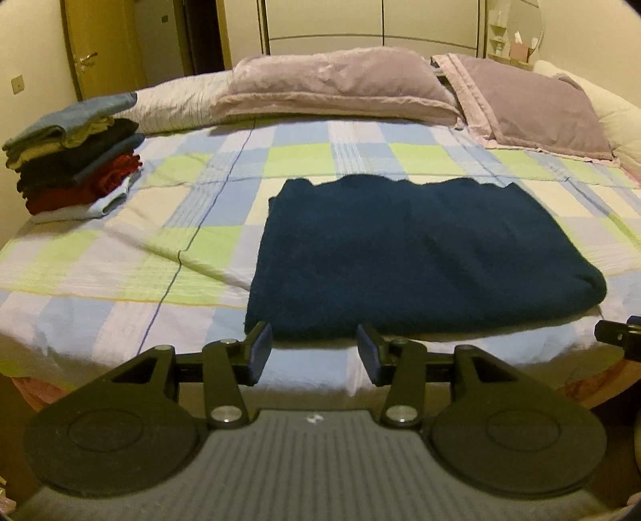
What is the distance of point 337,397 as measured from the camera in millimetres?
245

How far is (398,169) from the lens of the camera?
0.586 metres

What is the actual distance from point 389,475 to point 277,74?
0.897 metres

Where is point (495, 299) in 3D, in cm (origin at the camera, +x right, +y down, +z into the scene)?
(19.6, 4.9, 27.5)

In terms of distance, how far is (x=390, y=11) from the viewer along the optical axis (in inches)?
64.15

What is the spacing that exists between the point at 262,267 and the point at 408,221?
0.182 metres

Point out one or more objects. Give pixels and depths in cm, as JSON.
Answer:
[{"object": "dark blue folded garment", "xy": [421, 253], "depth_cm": 31.5}]

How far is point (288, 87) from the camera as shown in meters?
0.741

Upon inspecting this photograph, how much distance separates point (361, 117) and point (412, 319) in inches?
28.62

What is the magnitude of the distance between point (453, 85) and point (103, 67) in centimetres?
221.6

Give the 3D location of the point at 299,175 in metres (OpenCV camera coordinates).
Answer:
(-0.026, -0.152, 0.569)

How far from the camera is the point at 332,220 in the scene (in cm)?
37.0

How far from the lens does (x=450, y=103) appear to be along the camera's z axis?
2.495 ft

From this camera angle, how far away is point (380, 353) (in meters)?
0.097

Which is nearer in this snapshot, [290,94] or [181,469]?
[181,469]

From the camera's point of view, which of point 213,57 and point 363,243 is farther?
point 213,57

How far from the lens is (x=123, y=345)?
274mm

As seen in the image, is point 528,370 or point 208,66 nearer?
point 528,370
